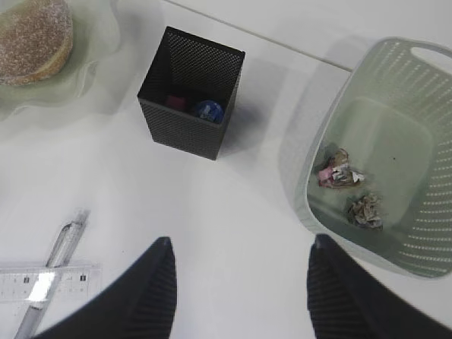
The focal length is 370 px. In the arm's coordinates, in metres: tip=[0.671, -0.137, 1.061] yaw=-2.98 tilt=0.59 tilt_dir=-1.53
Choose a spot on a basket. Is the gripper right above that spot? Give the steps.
Basket: pixel (193, 68)
Spot straight below the gripper: (214, 234)
Offset right in the image ≈ -0.022 m
Offset up in the image ≈ 0.162 m
Image right, in the arm's axes = (cos(yaw), sin(yaw)) = (cos(-2.98), sin(-2.98)) = (-0.987, -0.161)
Image up, in the arm's axes = (-sin(yaw), cos(yaw)) = (0.161, -0.987)
Move = offset right × image right + offset up × image up = -0.022 × (-0.987, -0.161) + 0.162 × (0.161, -0.987) = (0.048, -0.156) m
Goal = tip + move = (0.671, -0.137) + (0.048, -0.156) = (0.719, -0.293) m
Distance to move = √(0.048² + (-0.156)²) = 0.163 m
Lined up (within 0.02 m)? 0.163 ≥ 0.02, so no
